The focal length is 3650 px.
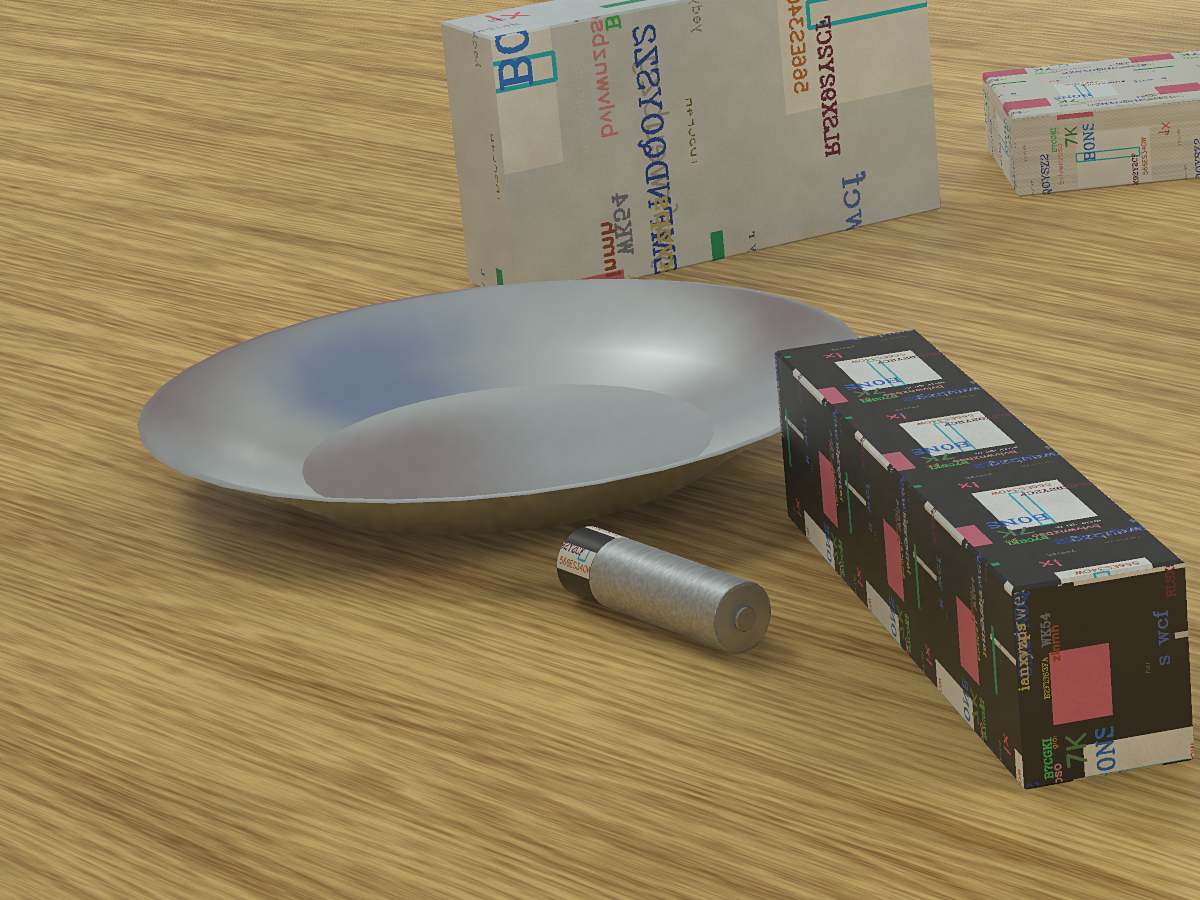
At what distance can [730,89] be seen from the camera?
1232mm

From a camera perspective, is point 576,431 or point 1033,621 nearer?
point 1033,621

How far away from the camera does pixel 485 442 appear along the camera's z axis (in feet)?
3.49

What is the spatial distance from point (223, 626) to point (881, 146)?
1.313 ft

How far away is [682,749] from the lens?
2.765ft

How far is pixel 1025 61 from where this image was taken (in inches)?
58.83

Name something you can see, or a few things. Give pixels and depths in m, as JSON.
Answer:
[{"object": "battery", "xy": [664, 589], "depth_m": 0.904}]

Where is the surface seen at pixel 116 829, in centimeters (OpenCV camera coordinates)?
(-11.0, 8.6, 83.0)

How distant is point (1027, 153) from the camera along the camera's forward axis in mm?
1283

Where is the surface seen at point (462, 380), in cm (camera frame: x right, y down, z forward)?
(-4.2, -2.1, 111.8)

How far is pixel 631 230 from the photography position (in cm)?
122.7

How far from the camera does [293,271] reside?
128.6cm

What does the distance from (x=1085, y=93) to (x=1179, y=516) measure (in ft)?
1.22

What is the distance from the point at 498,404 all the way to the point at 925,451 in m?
0.24

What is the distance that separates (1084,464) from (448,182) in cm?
44.1

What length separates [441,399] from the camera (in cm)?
110.9

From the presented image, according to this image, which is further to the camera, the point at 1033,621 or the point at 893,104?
the point at 893,104

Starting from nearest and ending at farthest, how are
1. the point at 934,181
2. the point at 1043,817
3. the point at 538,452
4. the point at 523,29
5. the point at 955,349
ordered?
the point at 1043,817 < the point at 538,452 < the point at 955,349 < the point at 523,29 < the point at 934,181
